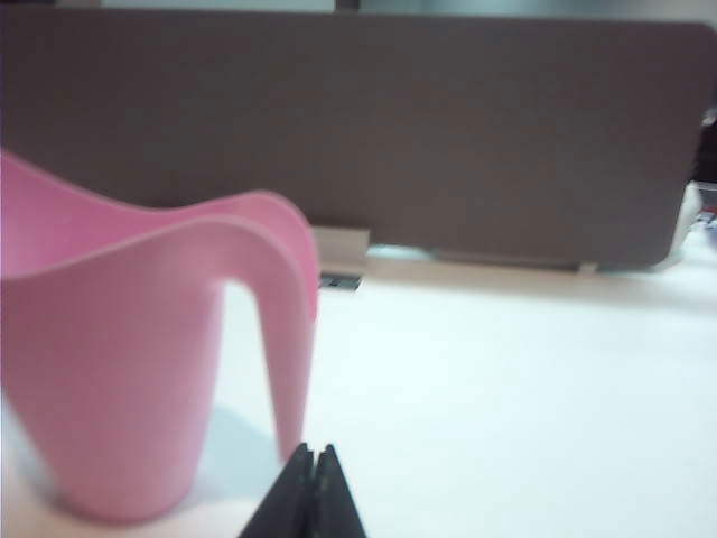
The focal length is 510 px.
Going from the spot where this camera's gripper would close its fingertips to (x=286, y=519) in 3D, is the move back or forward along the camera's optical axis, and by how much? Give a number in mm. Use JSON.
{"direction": "back", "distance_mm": 18}

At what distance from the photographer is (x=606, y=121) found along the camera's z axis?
2.173ft

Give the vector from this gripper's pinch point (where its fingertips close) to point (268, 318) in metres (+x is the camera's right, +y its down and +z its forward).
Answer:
(-0.041, -0.011, 0.165)

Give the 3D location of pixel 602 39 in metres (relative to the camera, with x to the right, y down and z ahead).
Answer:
(0.289, -0.277, 0.623)

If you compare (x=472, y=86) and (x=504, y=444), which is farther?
(x=472, y=86)

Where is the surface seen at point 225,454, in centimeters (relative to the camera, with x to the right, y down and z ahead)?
(-10.7, 14.3, 39.2)

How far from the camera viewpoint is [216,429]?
16.45 inches

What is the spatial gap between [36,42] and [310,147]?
1.405ft

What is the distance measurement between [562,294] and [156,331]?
1.942 feet

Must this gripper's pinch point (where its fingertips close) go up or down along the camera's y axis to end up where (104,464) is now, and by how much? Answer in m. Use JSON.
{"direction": "down", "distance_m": 0.075}

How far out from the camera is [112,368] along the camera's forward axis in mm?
254

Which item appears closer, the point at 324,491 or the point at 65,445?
the point at 324,491

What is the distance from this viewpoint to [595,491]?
0.374 metres

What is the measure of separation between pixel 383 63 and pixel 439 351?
1.271 feet

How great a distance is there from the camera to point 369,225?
78.3cm

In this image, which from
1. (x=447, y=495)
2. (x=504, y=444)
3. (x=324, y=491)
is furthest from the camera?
(x=504, y=444)

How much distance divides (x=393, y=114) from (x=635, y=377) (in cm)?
43.9

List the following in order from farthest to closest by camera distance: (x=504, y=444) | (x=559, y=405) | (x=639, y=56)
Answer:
(x=639, y=56) → (x=559, y=405) → (x=504, y=444)

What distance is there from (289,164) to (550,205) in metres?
0.383

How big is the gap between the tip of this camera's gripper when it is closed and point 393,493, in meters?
0.296

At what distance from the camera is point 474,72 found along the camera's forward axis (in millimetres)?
664

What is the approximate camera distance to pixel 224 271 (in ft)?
0.816

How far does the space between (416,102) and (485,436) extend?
453 millimetres

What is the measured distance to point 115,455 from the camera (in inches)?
11.34

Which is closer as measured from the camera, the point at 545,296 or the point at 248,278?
the point at 248,278

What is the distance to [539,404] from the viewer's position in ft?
1.542

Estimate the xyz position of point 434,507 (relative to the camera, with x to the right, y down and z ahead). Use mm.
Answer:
(48, 166, 354)
